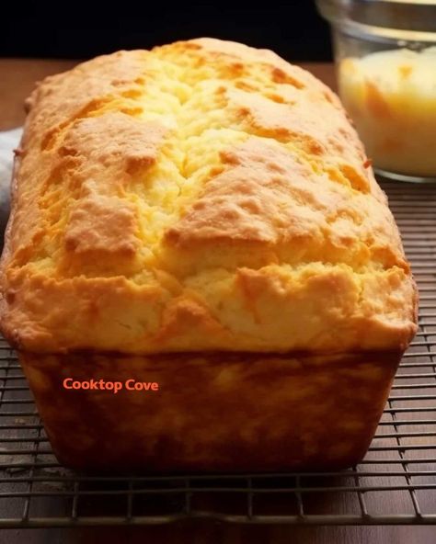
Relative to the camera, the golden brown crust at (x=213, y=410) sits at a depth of thirty-six centimetres.
